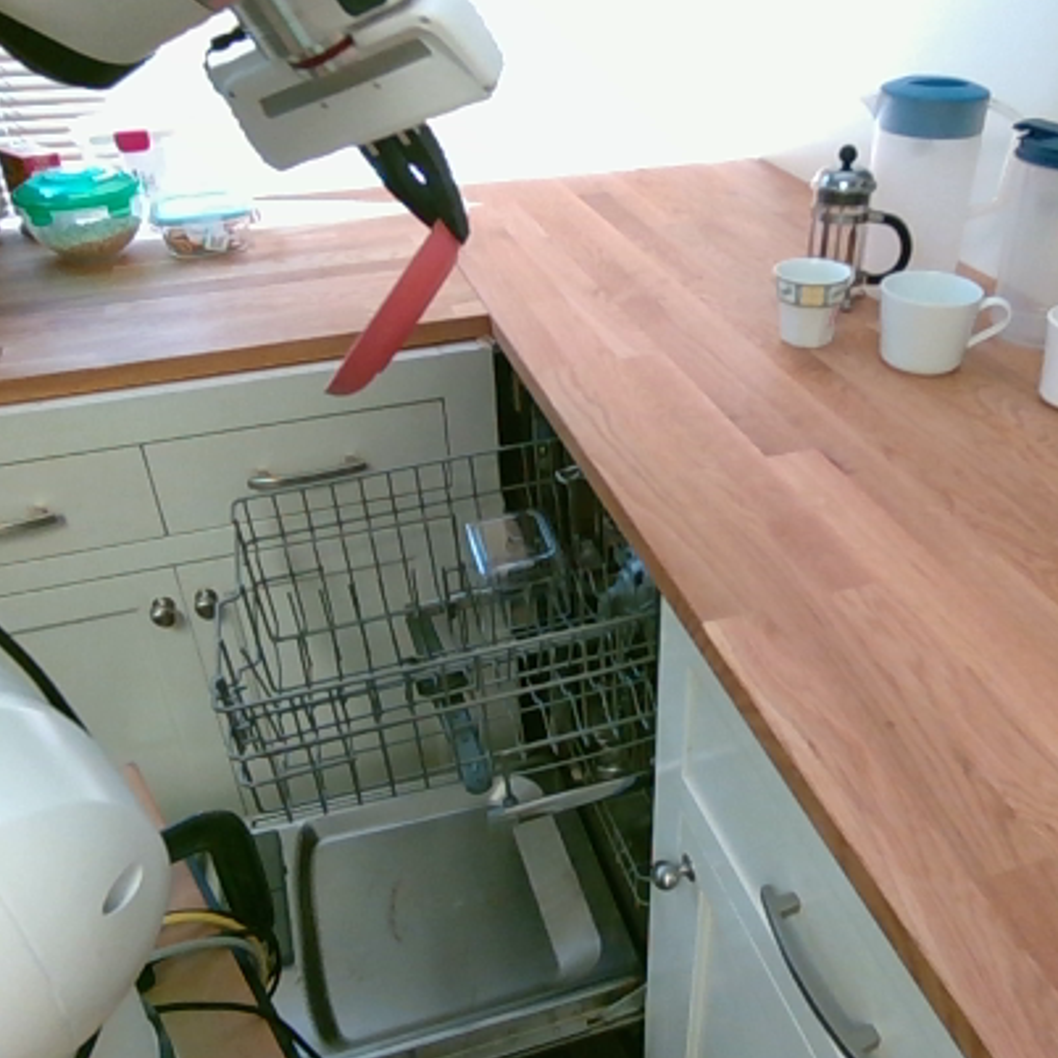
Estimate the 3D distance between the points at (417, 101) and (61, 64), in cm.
21.4
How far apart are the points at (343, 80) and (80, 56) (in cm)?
17.7
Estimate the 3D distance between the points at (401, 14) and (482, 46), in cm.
5.6
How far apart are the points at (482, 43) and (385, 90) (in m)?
0.07
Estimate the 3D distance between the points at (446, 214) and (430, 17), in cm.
15.7
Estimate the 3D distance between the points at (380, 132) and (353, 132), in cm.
2.0
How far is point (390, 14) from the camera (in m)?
0.63
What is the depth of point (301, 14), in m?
0.62
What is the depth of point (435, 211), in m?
0.76
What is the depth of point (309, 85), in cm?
69.0
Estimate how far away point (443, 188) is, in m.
0.75
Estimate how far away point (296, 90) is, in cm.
69.6
